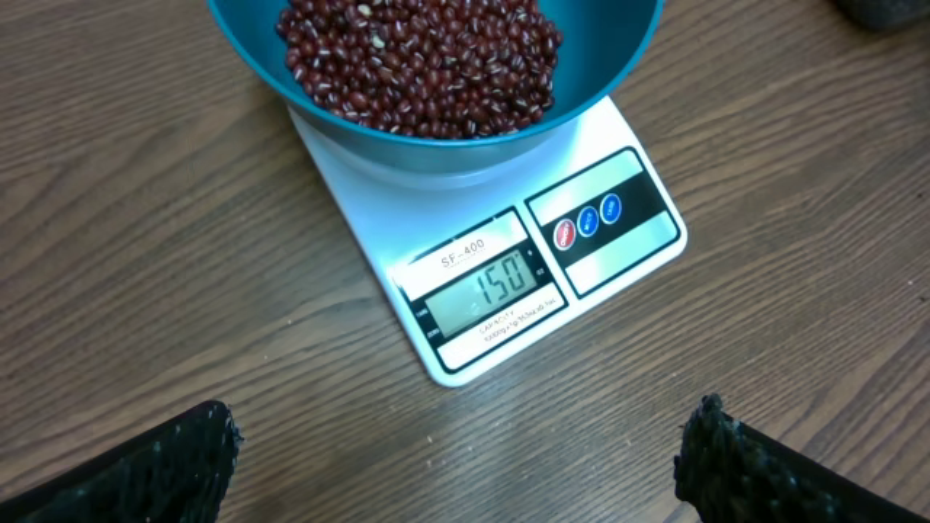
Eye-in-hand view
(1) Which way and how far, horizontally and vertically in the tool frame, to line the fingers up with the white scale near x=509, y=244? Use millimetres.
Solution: 21 millimetres right / 20 millimetres down
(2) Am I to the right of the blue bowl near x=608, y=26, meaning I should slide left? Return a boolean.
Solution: false
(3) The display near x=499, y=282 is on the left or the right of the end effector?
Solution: right
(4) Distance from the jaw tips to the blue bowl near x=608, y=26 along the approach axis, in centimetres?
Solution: 15.6 centimetres
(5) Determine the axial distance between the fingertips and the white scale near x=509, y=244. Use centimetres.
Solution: 13.8 centimetres
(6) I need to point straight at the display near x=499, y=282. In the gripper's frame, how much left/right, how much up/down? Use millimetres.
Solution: 15 millimetres right / 35 millimetres down
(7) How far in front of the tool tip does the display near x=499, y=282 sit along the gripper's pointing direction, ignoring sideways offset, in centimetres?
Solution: 12.8 centimetres
